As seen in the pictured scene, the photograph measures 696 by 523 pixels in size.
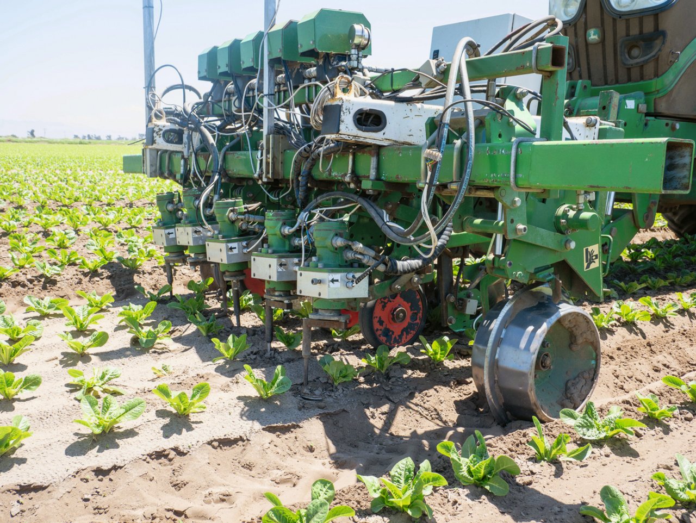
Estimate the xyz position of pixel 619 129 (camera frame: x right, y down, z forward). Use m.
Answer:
(1.53, -0.75, 3.64)

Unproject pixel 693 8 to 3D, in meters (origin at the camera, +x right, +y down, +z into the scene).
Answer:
(2.54, -1.86, 4.73)

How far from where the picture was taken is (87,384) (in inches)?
133

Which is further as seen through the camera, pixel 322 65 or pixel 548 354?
pixel 322 65

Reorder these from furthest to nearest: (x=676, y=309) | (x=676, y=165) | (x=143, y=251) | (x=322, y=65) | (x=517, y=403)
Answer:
(x=143, y=251) > (x=676, y=309) > (x=322, y=65) > (x=517, y=403) > (x=676, y=165)

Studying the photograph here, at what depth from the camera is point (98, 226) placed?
8328 mm

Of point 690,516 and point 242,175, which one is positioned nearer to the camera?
point 690,516

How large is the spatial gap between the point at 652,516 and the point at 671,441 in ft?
2.76

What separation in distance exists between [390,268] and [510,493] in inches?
50.7

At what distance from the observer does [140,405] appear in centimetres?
308

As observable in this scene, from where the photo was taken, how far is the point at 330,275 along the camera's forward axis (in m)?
3.29

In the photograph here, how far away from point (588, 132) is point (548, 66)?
0.79 m

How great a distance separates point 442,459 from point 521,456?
0.34 m

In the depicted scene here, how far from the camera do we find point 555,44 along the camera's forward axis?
8.89 ft

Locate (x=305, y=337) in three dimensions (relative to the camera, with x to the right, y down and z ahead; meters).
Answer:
(-0.23, 0.41, 3.50)

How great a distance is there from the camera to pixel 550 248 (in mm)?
3168

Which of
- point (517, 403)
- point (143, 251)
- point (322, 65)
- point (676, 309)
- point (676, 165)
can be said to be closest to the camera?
point (676, 165)

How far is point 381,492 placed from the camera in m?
2.47

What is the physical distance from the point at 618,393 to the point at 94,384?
9.63ft

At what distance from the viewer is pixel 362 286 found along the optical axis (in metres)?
3.35

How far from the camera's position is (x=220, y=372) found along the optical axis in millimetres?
3785

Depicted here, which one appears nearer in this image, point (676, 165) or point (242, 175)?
point (676, 165)

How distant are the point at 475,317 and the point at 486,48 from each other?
2.01m
